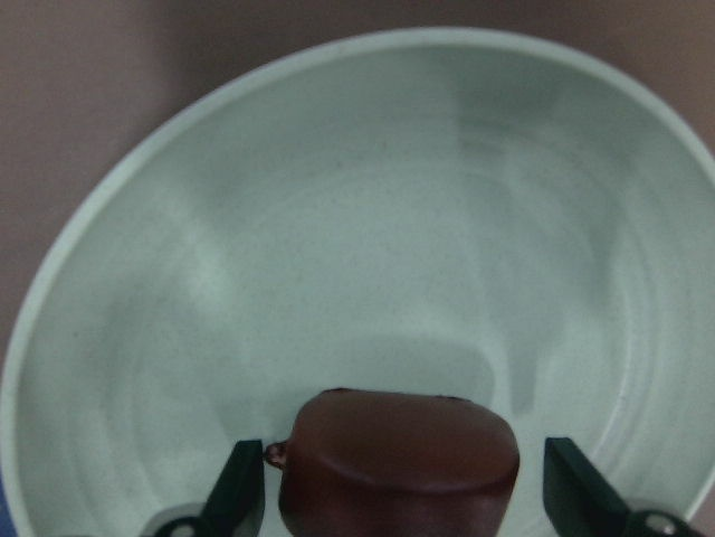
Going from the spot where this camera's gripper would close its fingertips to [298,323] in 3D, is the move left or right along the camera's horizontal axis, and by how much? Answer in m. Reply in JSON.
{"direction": "left", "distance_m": 0.029}

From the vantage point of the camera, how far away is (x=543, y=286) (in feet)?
0.502

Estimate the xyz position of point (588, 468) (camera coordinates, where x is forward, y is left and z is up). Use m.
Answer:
(0.129, -0.056, -0.050)

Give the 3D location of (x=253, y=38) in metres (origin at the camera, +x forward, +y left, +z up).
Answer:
(0.118, 0.025, 0.052)

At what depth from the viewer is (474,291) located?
149mm

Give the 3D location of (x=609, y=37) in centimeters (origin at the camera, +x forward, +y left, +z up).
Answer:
(13.6, -6.5, 6.1)

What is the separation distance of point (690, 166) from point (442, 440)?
9.1 cm

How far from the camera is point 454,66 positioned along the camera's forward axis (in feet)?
0.367

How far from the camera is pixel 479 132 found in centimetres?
13.1

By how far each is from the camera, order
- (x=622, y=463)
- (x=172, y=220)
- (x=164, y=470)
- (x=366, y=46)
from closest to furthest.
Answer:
(x=366, y=46)
(x=172, y=220)
(x=164, y=470)
(x=622, y=463)

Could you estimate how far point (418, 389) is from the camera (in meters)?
0.156

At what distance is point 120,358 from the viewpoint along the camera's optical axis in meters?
0.131

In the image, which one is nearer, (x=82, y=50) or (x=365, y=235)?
(x=82, y=50)

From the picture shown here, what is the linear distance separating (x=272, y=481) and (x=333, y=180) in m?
0.091

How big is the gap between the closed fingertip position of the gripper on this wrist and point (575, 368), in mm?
62

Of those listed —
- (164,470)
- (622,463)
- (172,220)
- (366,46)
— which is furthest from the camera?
(622,463)

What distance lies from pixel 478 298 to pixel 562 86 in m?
0.061

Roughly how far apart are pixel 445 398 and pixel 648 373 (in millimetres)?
68

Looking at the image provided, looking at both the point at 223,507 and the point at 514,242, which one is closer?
the point at 223,507

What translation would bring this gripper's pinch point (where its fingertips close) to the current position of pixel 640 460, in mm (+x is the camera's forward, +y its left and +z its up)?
(11, -81, -5)

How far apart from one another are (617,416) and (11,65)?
193 mm

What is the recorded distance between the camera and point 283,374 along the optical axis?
0.475 ft

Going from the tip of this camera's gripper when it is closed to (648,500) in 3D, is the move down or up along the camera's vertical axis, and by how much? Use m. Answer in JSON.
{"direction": "down", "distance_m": 0.019}

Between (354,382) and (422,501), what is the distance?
0.042 m

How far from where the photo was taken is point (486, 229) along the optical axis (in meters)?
0.143

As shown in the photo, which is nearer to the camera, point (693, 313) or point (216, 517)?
point (216, 517)

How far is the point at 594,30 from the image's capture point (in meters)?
0.135
